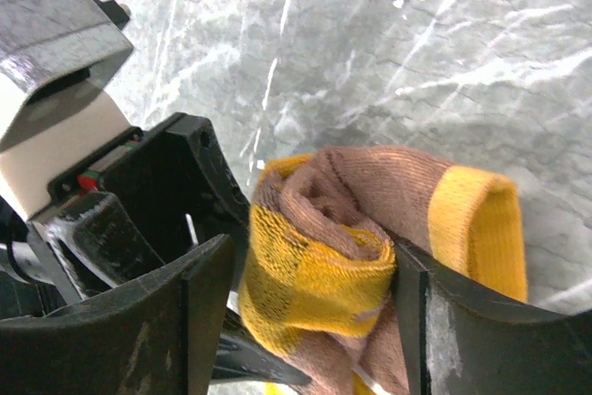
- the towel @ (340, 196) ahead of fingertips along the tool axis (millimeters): 15
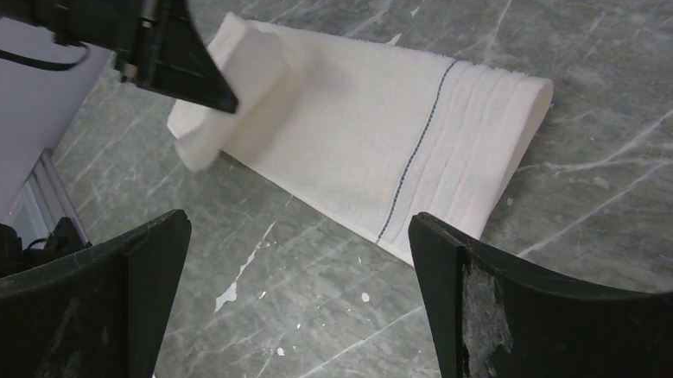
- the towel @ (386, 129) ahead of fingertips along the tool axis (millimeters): 159
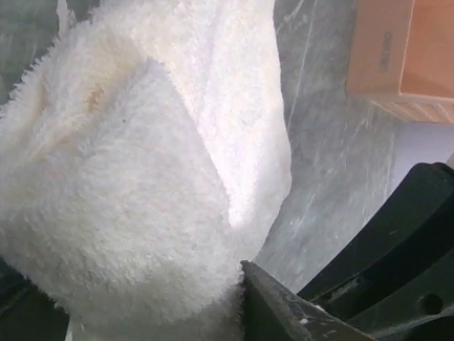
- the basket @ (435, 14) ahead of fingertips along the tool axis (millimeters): 296
